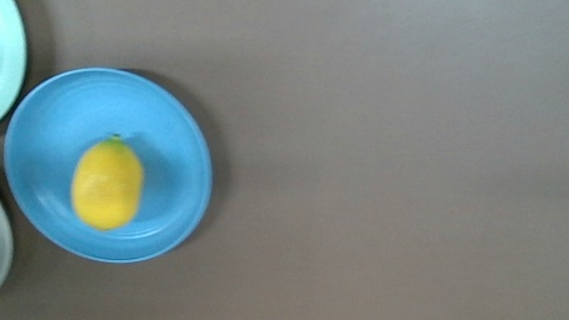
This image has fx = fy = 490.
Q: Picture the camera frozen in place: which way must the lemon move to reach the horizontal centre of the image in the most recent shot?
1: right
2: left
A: 1: right
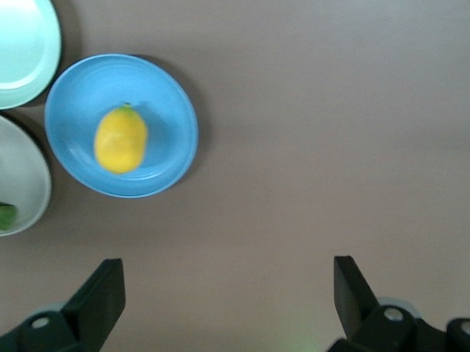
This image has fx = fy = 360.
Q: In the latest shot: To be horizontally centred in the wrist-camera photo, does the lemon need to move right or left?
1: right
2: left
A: 1: right
